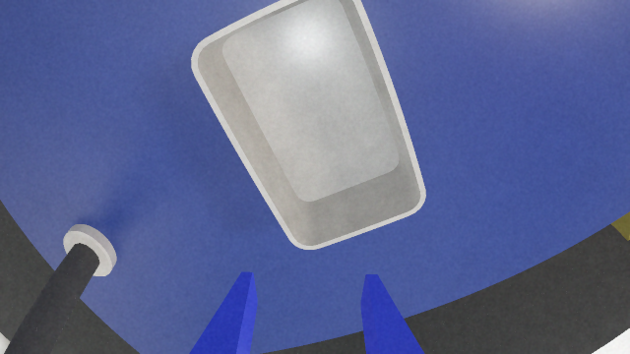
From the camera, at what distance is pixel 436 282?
1.483 ft

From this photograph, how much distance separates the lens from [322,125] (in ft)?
1.073

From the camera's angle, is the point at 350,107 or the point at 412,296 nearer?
the point at 350,107

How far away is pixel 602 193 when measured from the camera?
1.274ft

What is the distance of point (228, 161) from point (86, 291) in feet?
1.324

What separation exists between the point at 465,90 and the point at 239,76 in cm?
23.4

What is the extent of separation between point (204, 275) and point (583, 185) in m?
0.585

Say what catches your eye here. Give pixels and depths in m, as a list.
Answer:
- bin (313,118): 0.323 m

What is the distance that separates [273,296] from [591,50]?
1.822 ft

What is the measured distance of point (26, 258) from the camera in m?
1.612

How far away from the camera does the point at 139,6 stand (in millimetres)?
260

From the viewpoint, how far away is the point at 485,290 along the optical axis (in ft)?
5.878

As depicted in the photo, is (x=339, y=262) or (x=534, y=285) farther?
(x=534, y=285)

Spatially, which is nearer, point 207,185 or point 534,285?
point 207,185

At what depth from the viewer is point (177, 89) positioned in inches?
12.03

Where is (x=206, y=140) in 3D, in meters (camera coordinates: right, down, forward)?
(-0.117, -0.040, 0.334)

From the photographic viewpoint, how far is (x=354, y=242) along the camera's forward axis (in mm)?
406

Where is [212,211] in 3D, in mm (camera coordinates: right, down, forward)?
(-124, 42, 378)
